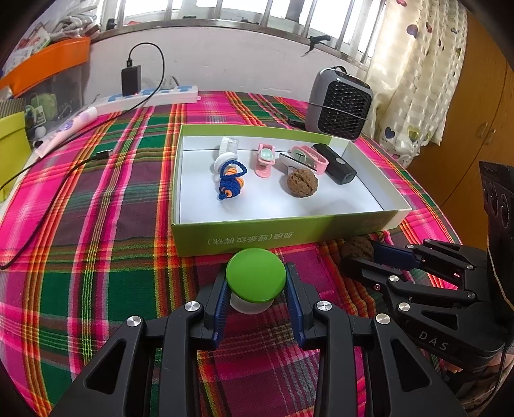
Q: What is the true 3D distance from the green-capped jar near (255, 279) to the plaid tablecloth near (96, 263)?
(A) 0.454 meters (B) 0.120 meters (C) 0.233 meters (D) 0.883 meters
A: (B)
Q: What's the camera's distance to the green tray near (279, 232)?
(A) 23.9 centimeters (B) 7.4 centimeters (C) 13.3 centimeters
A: (C)
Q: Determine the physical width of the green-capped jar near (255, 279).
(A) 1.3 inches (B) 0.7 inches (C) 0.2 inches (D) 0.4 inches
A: (A)
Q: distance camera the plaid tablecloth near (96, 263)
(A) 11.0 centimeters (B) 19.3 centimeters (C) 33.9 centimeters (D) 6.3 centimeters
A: (A)
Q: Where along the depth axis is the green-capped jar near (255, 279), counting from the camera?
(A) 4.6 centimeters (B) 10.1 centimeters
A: (B)
